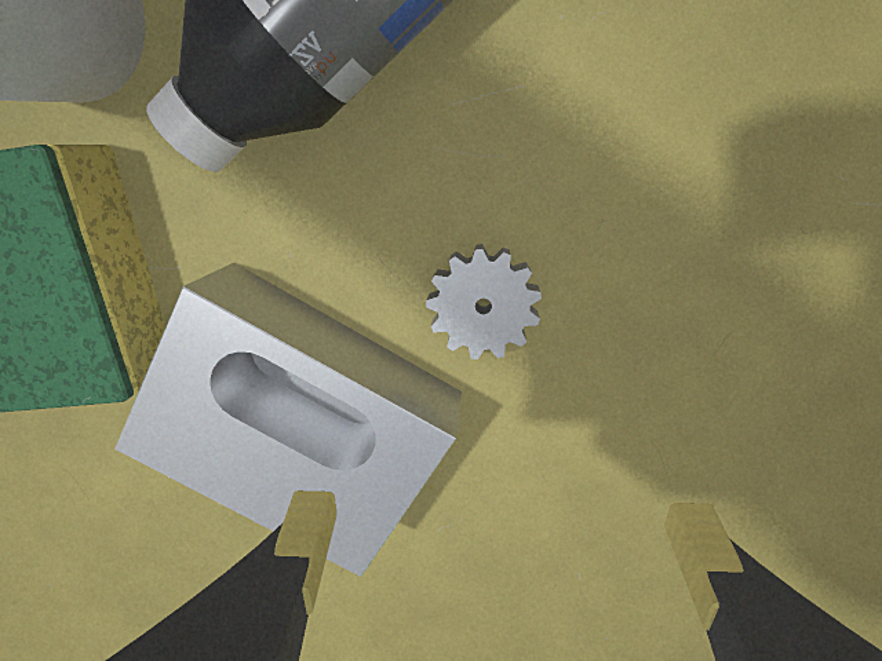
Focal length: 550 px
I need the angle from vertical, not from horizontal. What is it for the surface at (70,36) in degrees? 2 deg
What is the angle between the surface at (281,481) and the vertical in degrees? 90 deg
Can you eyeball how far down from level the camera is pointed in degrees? 71 deg
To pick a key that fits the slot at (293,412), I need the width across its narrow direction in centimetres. 2.9 centimetres
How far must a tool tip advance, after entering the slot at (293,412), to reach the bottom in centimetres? 3.8 centimetres
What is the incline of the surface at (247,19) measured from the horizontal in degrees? 1 deg
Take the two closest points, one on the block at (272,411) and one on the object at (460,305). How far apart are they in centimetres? 1.9 centimetres
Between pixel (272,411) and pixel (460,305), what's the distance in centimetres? 9.0 centimetres
